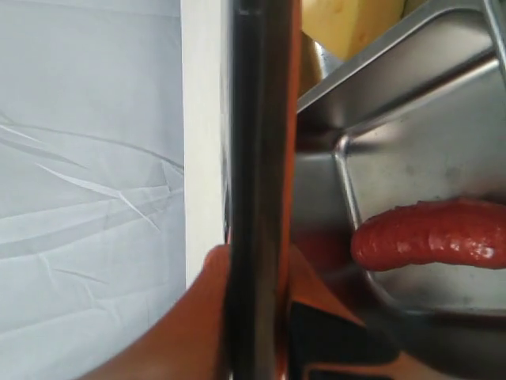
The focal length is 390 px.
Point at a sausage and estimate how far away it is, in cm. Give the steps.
Pixel: (457, 231)
Edge pixels: (427, 202), (429, 263)
Size in pixels = √((429 - 427)² + (263 - 202)²) = 61 px
True size ≈ 2.8 cm
Distance from the camera = focal length × true size / size in pixels = 390 × 2.8 / 61 = 17.9 cm
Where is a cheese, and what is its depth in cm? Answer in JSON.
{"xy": [345, 25], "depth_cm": 19.7}
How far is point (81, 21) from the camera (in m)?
0.50
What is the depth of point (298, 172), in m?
0.24
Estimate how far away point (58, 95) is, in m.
0.50
